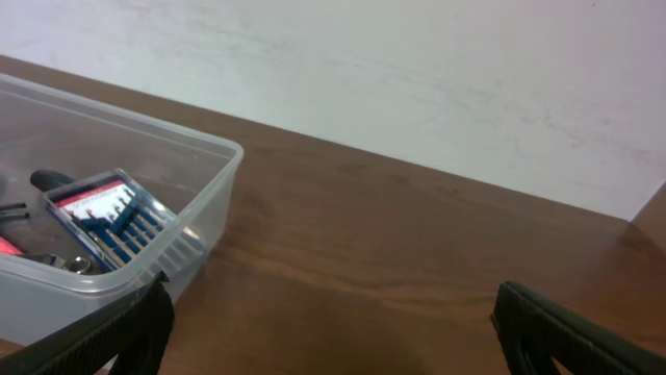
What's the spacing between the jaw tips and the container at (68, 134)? From the fingertips, the distance to the container comes to 36.5 centimeters.
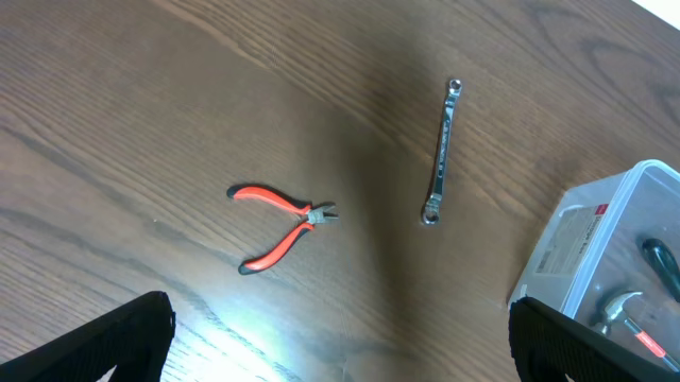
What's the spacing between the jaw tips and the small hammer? From the fingertips, the distance to the small hammer comes to 41.4 centimeters.
